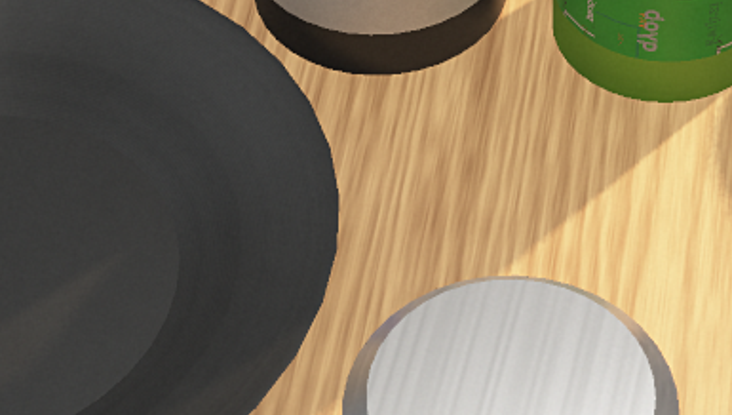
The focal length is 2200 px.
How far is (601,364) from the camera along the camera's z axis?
1.129ft

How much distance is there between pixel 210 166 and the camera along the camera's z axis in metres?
0.541

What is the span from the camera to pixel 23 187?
1.794ft

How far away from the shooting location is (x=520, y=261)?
53.0 cm

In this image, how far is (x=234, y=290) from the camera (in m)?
0.514

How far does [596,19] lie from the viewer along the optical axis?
0.549 m
